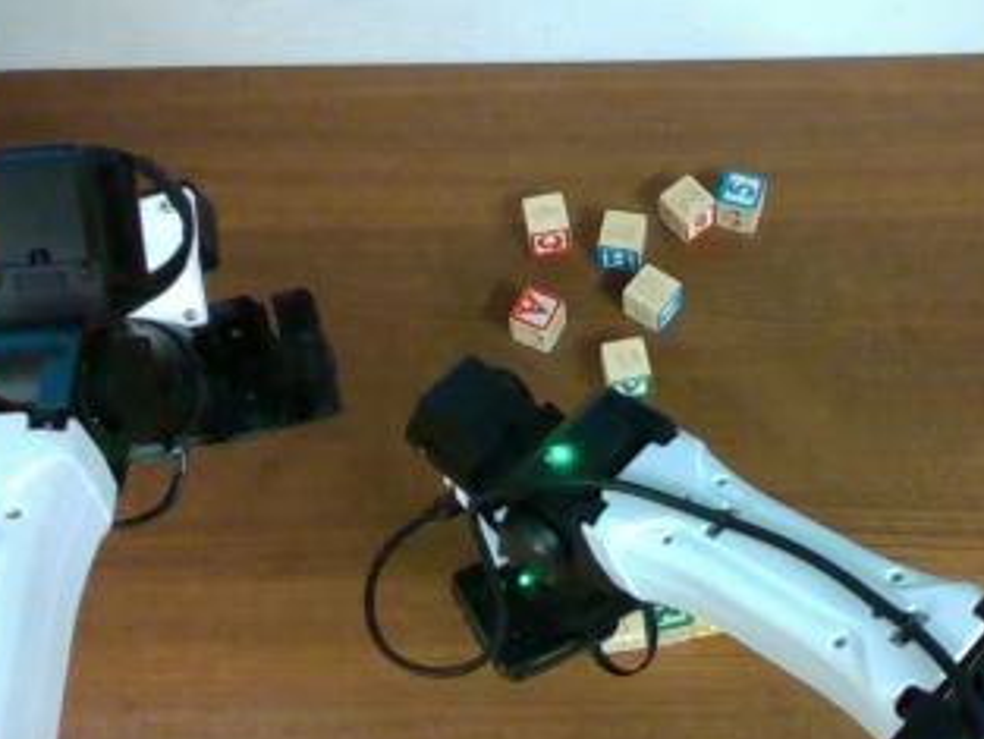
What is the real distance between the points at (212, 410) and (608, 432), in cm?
20.2
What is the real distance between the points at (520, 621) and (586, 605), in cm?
5.1
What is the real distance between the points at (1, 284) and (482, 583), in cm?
29.8
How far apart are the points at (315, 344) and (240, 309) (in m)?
0.04
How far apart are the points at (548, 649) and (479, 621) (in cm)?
4.0
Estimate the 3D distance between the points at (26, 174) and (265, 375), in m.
0.16
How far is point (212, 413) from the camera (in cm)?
69.3
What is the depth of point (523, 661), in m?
0.77
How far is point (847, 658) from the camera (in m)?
0.52
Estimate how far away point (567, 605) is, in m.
0.75
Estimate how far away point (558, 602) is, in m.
0.74
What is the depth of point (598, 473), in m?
0.62
